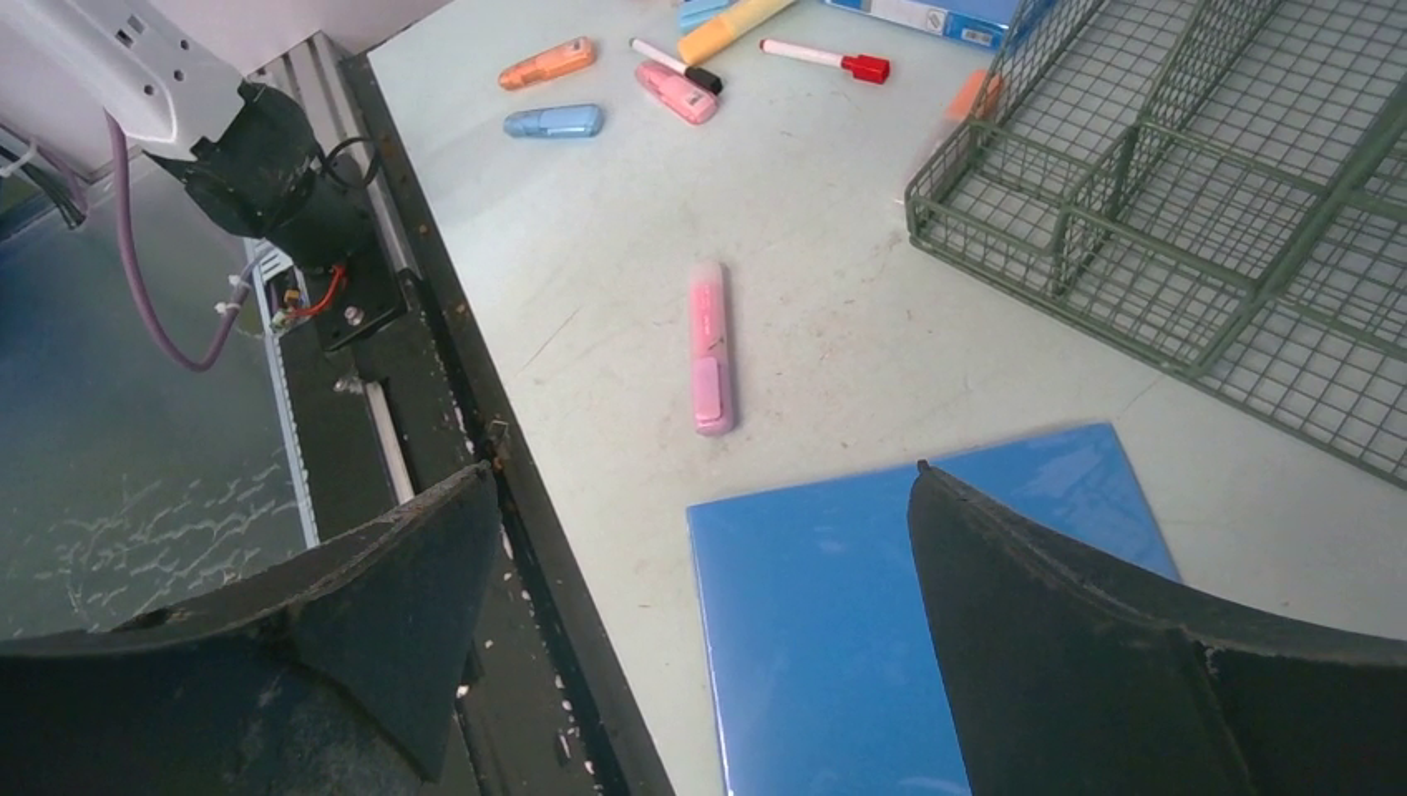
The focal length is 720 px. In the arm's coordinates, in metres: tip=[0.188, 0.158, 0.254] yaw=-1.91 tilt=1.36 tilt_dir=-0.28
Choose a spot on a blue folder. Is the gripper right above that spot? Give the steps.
Blue folder: at (823, 664)
Spot straight below the gripper: (828, 635)
Gap right in the picture ≈ -0.004 m
Gap up in the picture ≈ -0.013 m
Picture right, in the arm's axes = (cos(yaw), sin(yaw)) = (cos(-1.91), sin(-1.91)) = (-0.333, -0.943)
Picture up, in the arm's axes = (-sin(yaw), cos(yaw)) = (0.943, -0.333)
Move = gap right × picture right + gap up × picture up = -0.004 × (-0.333, -0.943) + (-0.013) × (0.943, -0.333) = (-0.011, 0.008) m
Goal = tip + move = (0.188, 0.158) + (-0.011, 0.008) = (0.177, 0.166) m
Length of the move = √((-0.011)² + 0.008²) = 0.014 m
Lined up (within 0.02 m)? 0.014 < 0.02, so yes
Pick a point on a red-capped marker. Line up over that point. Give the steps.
Red-capped marker: at (866, 67)
Spot straight below the gripper: (828, 635)
Gap right in the picture ≈ 0.056 m
Gap up in the picture ≈ 0.380 m
Picture right, in the arm's axes = (cos(yaw), sin(yaw)) = (cos(-1.91), sin(-1.91)) = (-0.333, -0.943)
Picture up, in the arm's axes = (-sin(yaw), cos(yaw)) = (0.943, -0.333)
Move = gap right × picture right + gap up × picture up = 0.056 × (-0.333, -0.943) + 0.380 × (0.943, -0.333) = (0.340, -0.179) m
Goal = tip + move = (0.188, 0.158) + (0.340, -0.179) = (0.528, -0.021) m
Length of the move = √(0.340² + (-0.179)²) = 0.384 m
Lined up to begin with (within 0.02 m)? 0.384 ≥ 0.02, so no
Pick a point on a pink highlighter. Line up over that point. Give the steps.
Pink highlighter: at (705, 282)
Spot straight below the gripper: (828, 635)
Gap right in the picture ≈ -0.063 m
Gap up in the picture ≈ 0.220 m
Picture right, in the arm's axes = (cos(yaw), sin(yaw)) = (cos(-1.91), sin(-1.91)) = (-0.333, -0.943)
Picture up, in the arm's axes = (-sin(yaw), cos(yaw)) = (0.943, -0.333)
Move = gap right × picture right + gap up × picture up = -0.063 × (-0.333, -0.943) + 0.220 × (0.943, -0.333) = (0.228, -0.014) m
Goal = tip + move = (0.188, 0.158) + (0.228, -0.014) = (0.416, 0.144) m
Length of the move = √(0.228² + (-0.014)²) = 0.228 m
Lined up to begin with (within 0.02 m)? 0.228 ≥ 0.02, so no
